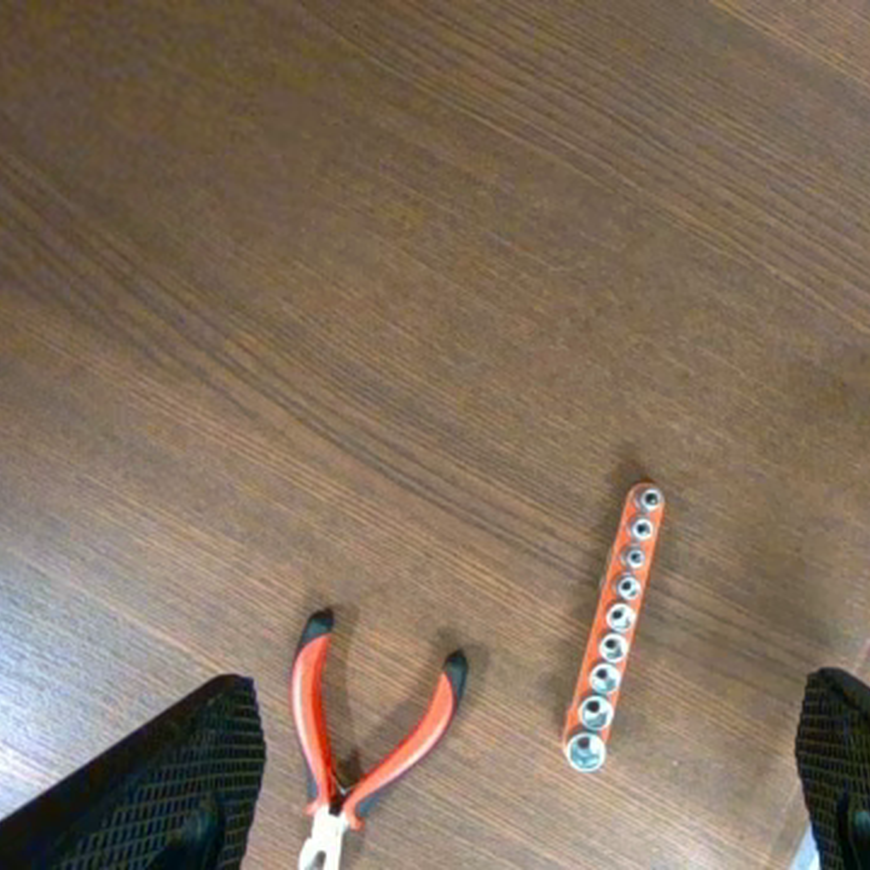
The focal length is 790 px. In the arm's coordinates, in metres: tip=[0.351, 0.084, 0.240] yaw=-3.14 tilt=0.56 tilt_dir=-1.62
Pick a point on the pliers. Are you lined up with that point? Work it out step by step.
Pliers: at (337, 805)
Spot straight below the gripper: (513, 571)
Gap right in the image: about -0.072 m
Gap up in the image: about -0.097 m
Image right, in the arm's axes = (cos(yaw), sin(yaw)) = (cos(-3.14), sin(-3.14)) = (-1.000, -0.002)
Image up, in the arm's axes = (-sin(yaw), cos(yaw)) = (0.002, -1.000)
Move = gap right * image right + gap up * image up = -0.072 * (-1.000, -0.002) + (-0.097) * (0.002, -1.000) = (0.072, 0.097) m
Target = tip + move = (0.351, 0.084) + (0.072, 0.097) = (0.423, 0.181) m
Distance to move = sqrt(0.072^2 + 0.097^2) = 0.121 m
Lined up (within 0.02 m)? 0.121 >= 0.02, so no
